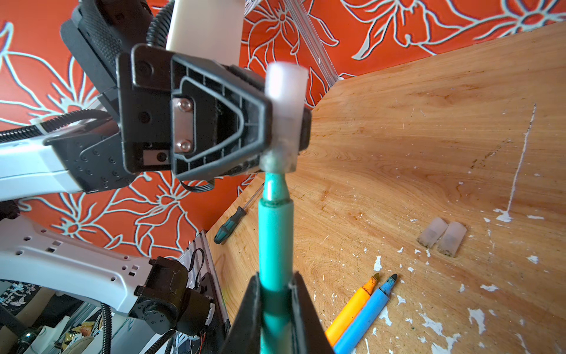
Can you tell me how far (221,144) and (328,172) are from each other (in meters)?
0.390

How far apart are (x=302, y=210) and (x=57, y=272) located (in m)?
0.388

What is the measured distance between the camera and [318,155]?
521 mm

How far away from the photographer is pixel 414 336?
0.199 metres

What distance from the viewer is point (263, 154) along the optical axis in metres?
0.075

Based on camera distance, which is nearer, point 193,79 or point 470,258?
point 193,79

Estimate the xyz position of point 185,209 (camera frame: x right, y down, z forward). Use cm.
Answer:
(-29.6, 11.7, 64.9)

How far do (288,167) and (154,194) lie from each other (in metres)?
0.650

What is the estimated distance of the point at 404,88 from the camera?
47.0 cm

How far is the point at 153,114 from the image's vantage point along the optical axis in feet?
0.383

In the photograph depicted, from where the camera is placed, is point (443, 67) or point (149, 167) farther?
point (443, 67)

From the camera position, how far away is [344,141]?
48.8 centimetres

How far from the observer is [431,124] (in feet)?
1.165

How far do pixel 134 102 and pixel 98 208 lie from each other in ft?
2.025

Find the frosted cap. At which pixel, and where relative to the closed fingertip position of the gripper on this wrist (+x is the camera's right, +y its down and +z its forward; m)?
[286,101], offset (0.005, -0.074, -0.023)

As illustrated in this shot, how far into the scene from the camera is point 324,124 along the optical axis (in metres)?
0.605

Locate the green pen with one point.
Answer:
(274, 239)

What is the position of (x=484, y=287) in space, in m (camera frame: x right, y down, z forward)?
(0.201, 0.105, 0.191)

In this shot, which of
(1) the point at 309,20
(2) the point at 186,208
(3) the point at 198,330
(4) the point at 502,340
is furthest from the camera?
(1) the point at 309,20
